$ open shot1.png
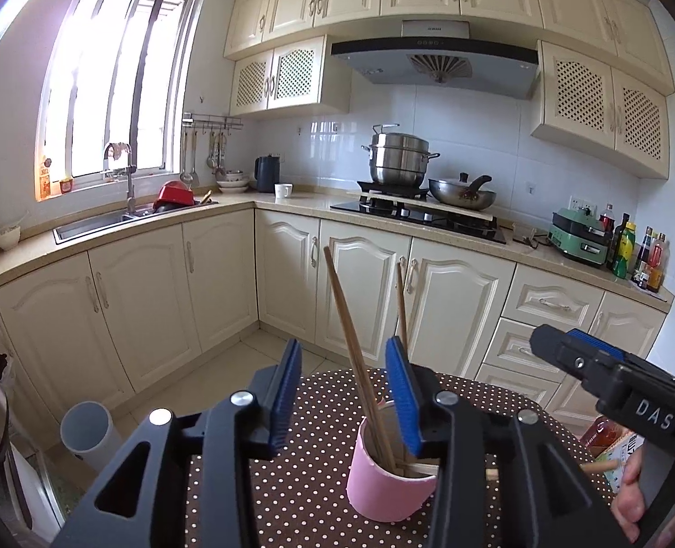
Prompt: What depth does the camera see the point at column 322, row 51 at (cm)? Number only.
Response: 117.1

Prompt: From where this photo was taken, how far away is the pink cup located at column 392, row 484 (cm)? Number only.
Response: 14.8

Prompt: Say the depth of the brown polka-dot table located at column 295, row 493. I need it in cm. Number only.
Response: 21.3

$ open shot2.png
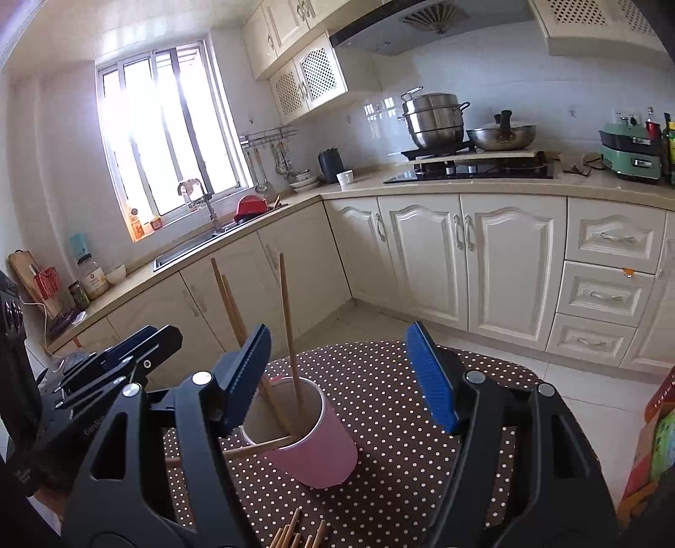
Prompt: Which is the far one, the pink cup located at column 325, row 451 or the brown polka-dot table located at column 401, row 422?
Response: brown polka-dot table

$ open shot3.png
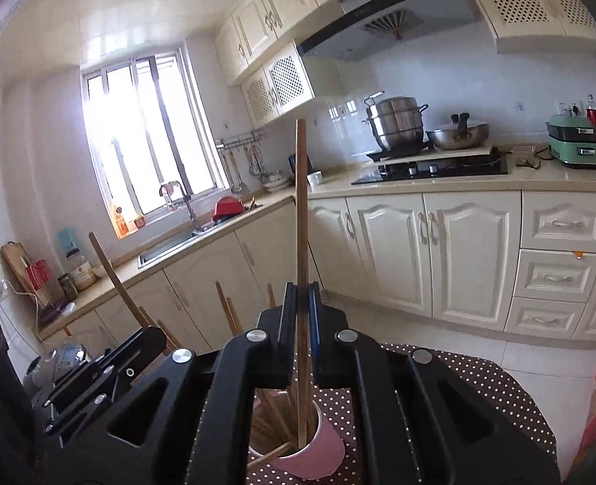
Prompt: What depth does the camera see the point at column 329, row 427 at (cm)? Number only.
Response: 18.4

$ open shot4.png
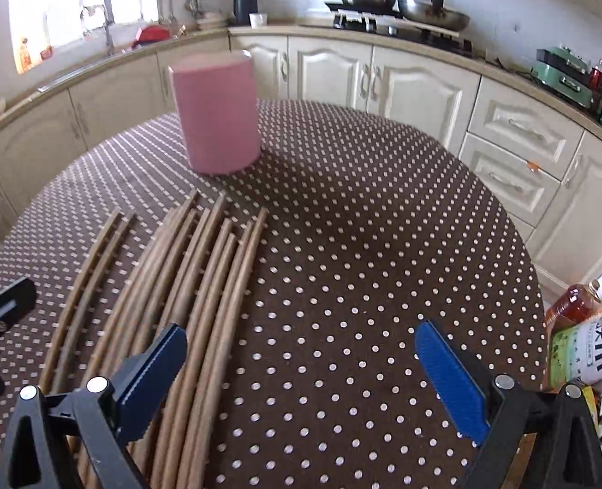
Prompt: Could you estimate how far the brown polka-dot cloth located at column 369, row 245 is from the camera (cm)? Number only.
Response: 20.6

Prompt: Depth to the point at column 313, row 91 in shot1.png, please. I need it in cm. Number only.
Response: 128.4

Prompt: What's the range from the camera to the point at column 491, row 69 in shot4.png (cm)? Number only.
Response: 63.5

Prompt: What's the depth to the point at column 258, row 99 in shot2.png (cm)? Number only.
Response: 166.0

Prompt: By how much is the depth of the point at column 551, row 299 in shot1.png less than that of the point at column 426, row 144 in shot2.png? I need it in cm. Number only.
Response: 26.6

